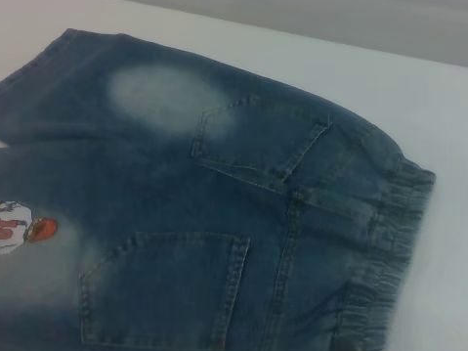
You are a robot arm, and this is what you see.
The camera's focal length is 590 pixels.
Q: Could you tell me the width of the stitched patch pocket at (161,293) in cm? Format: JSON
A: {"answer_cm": 12.8}
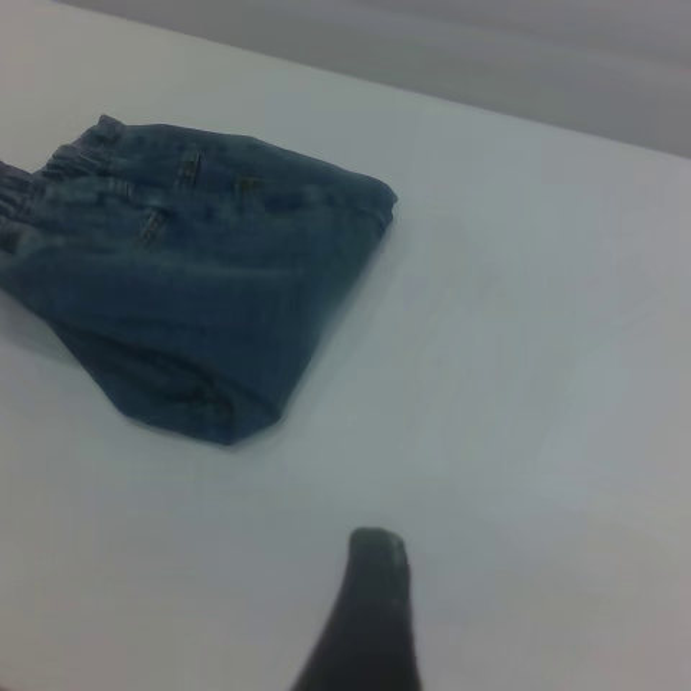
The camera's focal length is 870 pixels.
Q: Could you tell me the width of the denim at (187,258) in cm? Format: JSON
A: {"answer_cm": 23.0}
